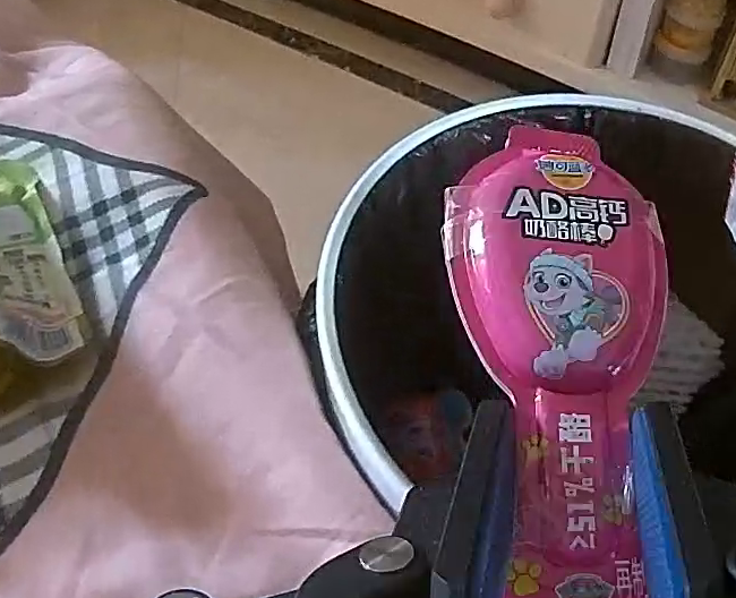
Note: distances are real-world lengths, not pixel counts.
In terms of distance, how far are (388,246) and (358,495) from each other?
9.3cm

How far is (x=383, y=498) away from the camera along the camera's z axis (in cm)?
19.6

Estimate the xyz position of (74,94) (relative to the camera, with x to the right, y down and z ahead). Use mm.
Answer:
(-150, -93, 316)

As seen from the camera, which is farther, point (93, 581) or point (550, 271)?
point (93, 581)

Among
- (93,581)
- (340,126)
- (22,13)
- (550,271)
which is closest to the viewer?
(550,271)

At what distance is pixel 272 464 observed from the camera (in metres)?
0.207

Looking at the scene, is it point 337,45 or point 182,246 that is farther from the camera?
point 337,45

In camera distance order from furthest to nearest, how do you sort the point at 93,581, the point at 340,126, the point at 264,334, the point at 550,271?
the point at 340,126 → the point at 264,334 → the point at 93,581 → the point at 550,271

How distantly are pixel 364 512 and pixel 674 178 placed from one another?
0.190 metres

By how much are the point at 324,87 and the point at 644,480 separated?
105.8 centimetres

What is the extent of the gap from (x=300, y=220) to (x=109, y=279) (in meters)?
0.710

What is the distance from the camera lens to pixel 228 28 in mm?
1175

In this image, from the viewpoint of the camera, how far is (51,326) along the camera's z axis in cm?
22.4

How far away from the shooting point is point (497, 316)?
0.125 meters

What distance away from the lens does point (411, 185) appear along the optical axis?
253 mm

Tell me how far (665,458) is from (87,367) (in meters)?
0.191

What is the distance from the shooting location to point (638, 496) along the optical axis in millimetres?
100

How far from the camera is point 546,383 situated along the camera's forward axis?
0.392 feet

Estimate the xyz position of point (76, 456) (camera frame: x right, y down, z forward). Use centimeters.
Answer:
(-9.5, 5.0, 20.8)

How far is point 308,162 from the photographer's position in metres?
1.003

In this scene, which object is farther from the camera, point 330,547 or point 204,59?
point 204,59

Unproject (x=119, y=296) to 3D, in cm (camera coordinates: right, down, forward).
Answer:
(-9.1, 0.1, 24.4)

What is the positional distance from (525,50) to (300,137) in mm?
354
